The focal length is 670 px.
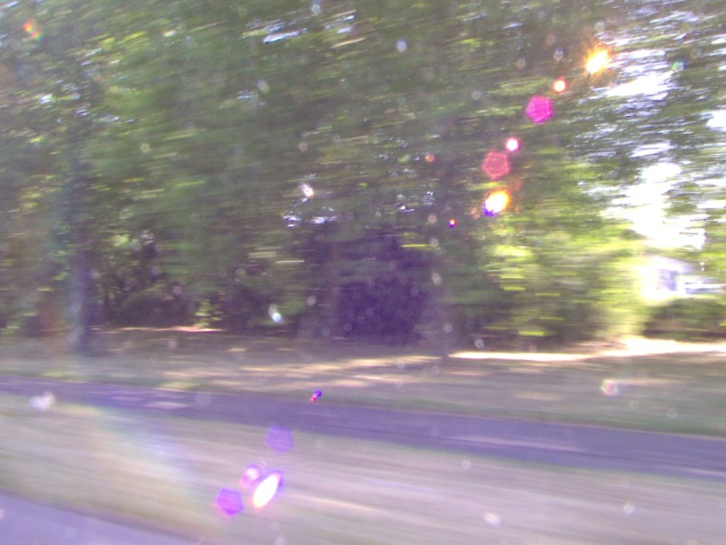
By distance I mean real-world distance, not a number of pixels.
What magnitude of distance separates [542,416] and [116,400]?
284 inches

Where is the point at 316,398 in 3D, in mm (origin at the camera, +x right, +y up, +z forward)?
(-784, -2036, 11165)

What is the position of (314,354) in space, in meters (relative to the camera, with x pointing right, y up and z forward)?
(-1.59, -2.59, 21.75)

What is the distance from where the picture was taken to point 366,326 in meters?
31.0

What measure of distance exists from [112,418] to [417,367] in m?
8.08

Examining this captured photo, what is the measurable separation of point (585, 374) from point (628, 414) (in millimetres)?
5529

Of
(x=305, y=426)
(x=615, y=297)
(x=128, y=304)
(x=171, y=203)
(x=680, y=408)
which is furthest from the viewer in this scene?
(x=128, y=304)

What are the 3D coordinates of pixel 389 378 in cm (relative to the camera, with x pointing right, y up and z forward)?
(56, -211, 1372)

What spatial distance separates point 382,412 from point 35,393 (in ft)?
22.4

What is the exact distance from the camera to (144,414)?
30.8ft

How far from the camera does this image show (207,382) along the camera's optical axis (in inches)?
541

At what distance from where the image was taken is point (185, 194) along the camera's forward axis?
12.1 m

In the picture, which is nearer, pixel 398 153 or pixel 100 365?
pixel 398 153

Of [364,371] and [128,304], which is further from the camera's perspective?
[128,304]

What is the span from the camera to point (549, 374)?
14.3m

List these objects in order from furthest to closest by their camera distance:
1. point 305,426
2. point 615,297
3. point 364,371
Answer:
point 615,297, point 364,371, point 305,426

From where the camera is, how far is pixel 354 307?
3440 cm

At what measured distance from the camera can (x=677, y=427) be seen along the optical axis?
27.2ft

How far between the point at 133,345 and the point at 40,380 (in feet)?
42.5

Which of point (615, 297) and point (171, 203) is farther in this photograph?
point (615, 297)

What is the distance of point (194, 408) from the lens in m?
10.7

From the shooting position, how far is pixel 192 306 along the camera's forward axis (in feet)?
147

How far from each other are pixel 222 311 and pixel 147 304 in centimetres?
845
